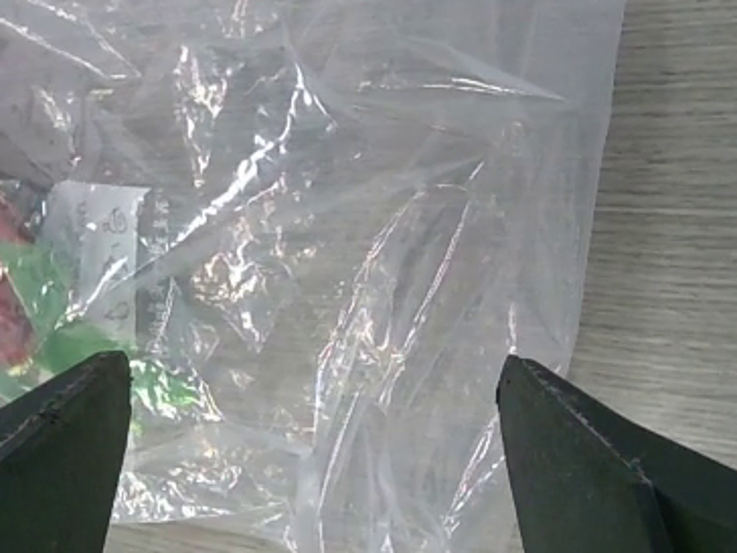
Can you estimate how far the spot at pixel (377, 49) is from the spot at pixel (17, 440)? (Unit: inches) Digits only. 7.3
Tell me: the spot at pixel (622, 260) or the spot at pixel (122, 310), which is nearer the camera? spot at pixel (622, 260)
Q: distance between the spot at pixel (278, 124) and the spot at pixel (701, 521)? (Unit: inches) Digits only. 8.4
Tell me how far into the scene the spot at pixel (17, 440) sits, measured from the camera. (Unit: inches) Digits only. 3.8
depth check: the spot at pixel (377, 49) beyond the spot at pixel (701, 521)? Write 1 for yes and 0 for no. 1
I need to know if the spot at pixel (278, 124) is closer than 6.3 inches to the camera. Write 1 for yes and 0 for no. 0
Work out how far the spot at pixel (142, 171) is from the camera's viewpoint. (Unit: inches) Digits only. 11.2
